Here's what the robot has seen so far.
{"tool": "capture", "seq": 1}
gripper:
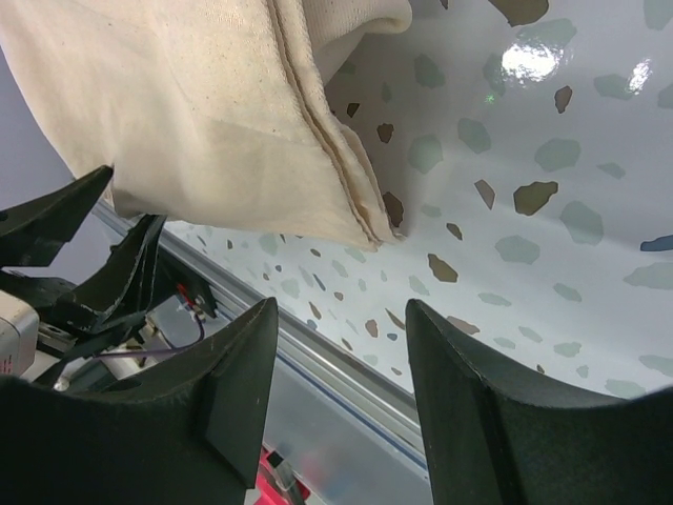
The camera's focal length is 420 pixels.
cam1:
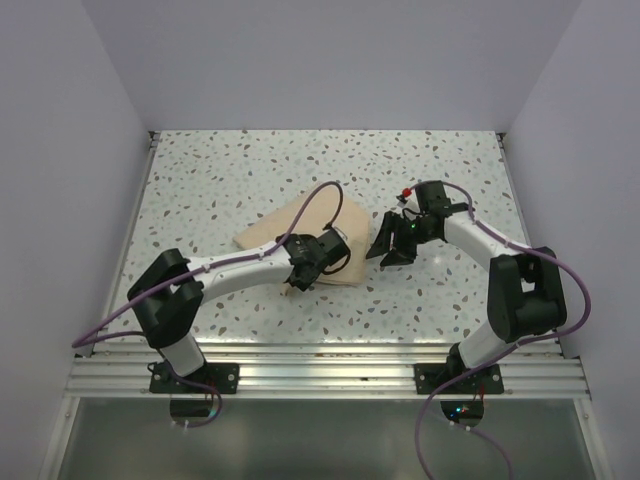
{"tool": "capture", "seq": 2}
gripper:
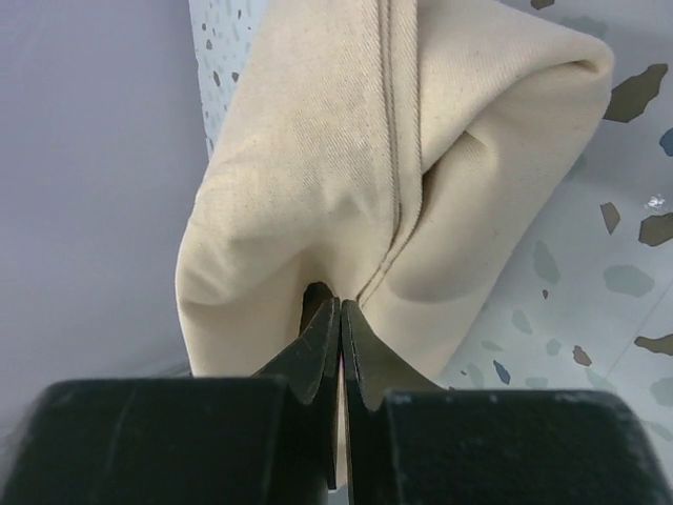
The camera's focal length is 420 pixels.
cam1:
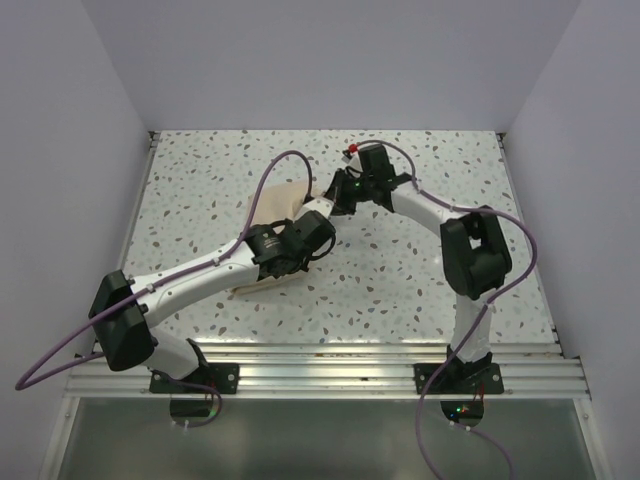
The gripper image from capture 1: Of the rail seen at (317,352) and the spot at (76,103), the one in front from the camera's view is the spot at (76,103).
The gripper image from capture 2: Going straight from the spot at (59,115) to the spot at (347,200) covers 56 cm.
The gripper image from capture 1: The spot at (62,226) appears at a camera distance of 25 cm.
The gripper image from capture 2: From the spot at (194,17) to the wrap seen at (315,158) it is 50 cm.
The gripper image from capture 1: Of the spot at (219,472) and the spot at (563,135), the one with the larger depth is the spot at (563,135).
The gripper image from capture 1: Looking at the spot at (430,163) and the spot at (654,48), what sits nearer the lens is the spot at (654,48).
